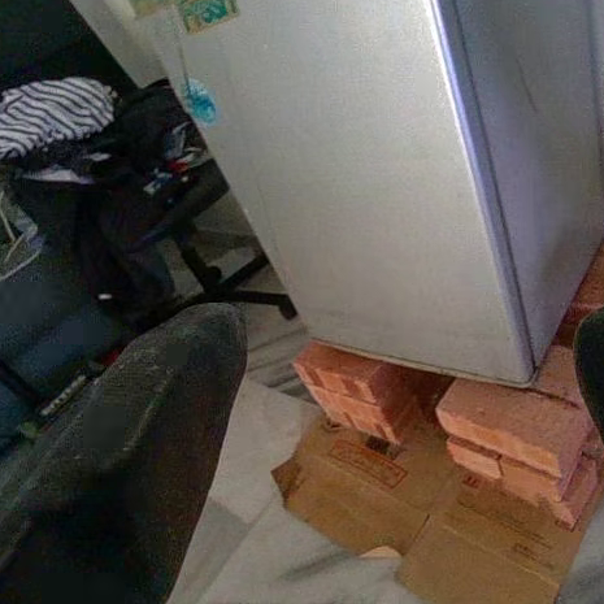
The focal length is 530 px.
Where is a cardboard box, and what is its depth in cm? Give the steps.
Pixel: (487, 552)
Edge pixels: (417, 538), (574, 555)
Size in pixels = √((574 − 417)² + (555 − 538)²) = 158 px
Real size ≈ 25.4 cm
Depth = focal length × real size / size in pixels = 530 × 25.4 / 158 = 85.2 cm
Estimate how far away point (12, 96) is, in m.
1.26
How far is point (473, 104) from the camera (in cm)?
56.2
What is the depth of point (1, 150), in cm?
119.1
